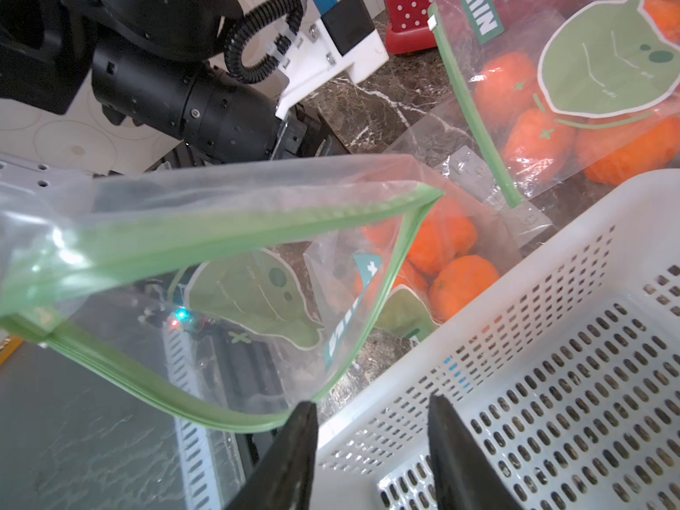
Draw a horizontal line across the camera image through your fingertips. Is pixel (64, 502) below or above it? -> below
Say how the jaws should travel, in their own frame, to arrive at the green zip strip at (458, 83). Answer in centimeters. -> right 9.1 cm, up 9.5 cm and forward 29.6 cm
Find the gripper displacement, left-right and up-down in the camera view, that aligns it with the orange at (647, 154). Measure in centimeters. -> right 22.1 cm and up 4.6 cm
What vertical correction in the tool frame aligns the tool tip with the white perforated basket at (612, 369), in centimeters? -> down 9.8 cm
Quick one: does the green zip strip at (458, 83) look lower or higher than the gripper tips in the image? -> higher
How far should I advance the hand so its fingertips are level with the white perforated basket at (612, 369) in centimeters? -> about 10.7 cm
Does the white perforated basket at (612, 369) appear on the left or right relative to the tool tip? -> right
